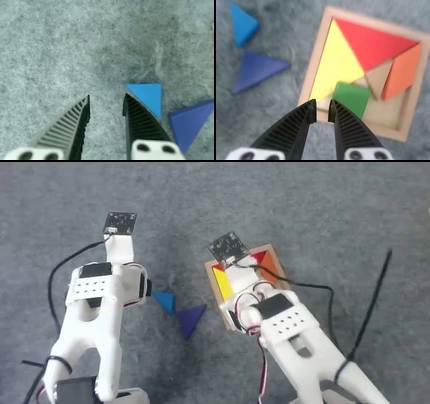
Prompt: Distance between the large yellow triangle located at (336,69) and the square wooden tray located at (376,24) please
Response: About 2.7 inches

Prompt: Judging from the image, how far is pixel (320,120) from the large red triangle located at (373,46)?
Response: About 4.0 inches

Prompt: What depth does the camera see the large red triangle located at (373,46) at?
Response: About 6.7 inches

